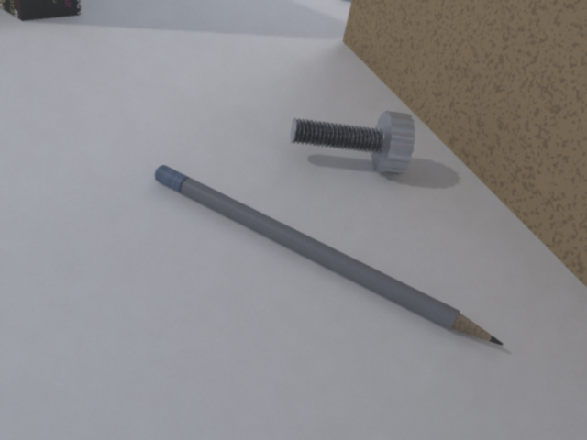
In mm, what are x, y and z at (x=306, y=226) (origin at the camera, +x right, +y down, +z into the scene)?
(5, 3, 229)

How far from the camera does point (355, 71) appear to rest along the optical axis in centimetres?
39.2

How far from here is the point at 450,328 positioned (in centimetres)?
19.1

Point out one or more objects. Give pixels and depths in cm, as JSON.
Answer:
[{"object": "bolt", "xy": [379, 140], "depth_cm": 26.7}]

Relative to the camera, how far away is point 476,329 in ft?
0.620

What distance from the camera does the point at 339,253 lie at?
0.676 ft

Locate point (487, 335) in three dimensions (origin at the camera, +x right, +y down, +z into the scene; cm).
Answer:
(6.3, 3.7, 18.8)

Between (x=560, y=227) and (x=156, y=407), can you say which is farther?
(x=560, y=227)

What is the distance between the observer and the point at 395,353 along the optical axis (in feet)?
0.594

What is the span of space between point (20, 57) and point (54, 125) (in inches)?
3.16

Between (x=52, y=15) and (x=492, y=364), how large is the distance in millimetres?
333

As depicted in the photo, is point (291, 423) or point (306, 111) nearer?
point (291, 423)

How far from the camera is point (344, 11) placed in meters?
0.517

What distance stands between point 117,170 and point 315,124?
0.292ft

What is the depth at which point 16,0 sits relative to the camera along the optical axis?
0.351 metres

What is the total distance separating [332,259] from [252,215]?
3.5 centimetres

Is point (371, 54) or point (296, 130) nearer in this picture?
point (296, 130)

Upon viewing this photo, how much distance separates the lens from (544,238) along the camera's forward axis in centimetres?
25.1
